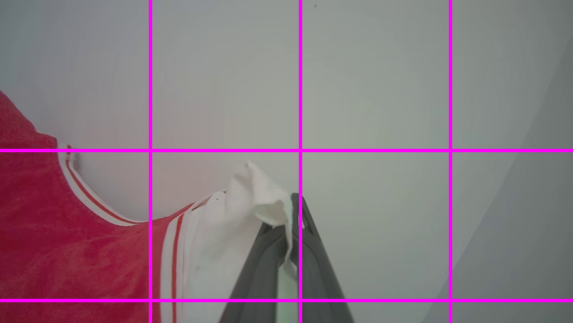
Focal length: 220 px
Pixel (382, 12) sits 7 inches from the camera.
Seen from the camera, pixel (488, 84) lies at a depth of 8 inches.
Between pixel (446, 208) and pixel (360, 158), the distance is 4 inches.
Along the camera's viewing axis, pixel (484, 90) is 8 inches out.
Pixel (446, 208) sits 9 inches from the camera.
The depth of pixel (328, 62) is 8 inches.
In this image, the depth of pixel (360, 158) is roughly 8 inches.
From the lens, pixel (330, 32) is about 8 inches away.
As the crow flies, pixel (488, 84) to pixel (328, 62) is 6 inches.
